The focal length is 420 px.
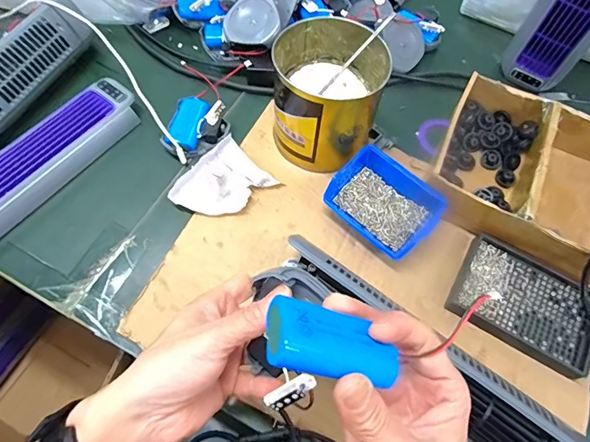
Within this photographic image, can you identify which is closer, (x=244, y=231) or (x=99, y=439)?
(x=99, y=439)

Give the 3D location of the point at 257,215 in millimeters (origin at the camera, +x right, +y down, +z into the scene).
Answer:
(-41, -8, 465)

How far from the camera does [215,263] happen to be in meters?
0.44

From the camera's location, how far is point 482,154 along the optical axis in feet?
1.63

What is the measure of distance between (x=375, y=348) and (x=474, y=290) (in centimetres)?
25.3

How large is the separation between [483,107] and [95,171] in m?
0.48

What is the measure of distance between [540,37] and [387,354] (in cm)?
48.4

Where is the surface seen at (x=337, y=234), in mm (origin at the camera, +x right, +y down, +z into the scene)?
(48, 14, 461)

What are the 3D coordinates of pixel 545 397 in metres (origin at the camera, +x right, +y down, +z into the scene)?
(0.240, 0.168, 0.405)

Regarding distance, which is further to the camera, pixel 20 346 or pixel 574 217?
pixel 20 346

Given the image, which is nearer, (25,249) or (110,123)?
(25,249)

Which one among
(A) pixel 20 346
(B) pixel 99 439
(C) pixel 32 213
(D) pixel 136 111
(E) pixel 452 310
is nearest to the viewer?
(B) pixel 99 439

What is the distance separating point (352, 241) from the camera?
459 millimetres

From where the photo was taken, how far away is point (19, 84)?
1.574 ft

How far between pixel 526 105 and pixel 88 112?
53.4 centimetres

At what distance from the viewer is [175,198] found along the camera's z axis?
45.8 cm

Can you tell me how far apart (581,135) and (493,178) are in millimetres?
113

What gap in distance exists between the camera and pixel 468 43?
59.8 cm

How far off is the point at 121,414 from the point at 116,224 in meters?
0.25

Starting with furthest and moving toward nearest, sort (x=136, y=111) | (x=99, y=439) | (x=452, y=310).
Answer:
(x=136, y=111) → (x=452, y=310) → (x=99, y=439)

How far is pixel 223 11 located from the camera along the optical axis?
0.55 metres

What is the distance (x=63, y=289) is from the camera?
1.413 ft

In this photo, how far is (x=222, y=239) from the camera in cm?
45.2
